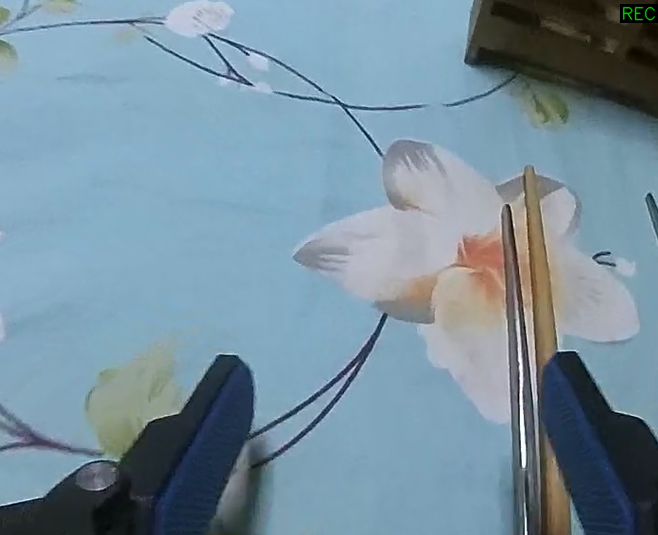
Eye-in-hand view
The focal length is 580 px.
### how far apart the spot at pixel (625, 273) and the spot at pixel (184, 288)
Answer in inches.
5.9 inches

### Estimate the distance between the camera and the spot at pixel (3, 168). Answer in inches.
7.2 inches

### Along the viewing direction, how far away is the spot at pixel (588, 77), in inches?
9.6 inches

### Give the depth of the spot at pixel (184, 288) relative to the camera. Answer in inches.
6.6 inches

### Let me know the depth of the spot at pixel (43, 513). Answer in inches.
2.9 inches

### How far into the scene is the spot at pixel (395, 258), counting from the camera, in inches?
7.2 inches

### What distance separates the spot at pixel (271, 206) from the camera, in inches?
7.4 inches

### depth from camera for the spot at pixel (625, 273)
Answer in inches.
7.5 inches

